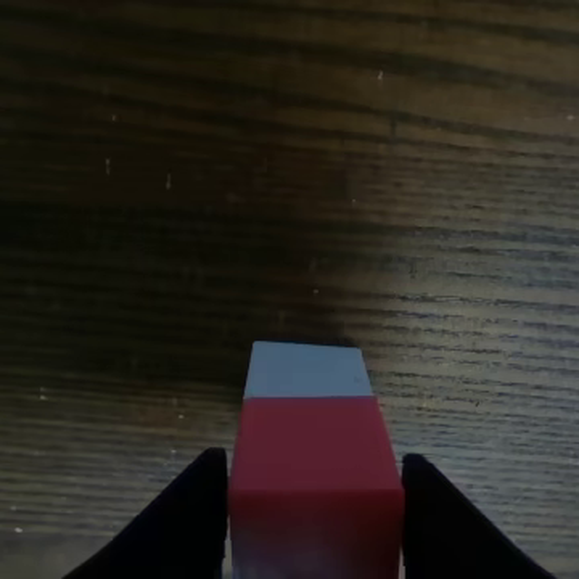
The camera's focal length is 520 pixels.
Prompt: Give me the in-plane correction for aiming the gripper at the red cube at (306, 443). Use mm. No need to be exact. Don't use digits.
Response: Zero millimetres left; twelve millimetres up

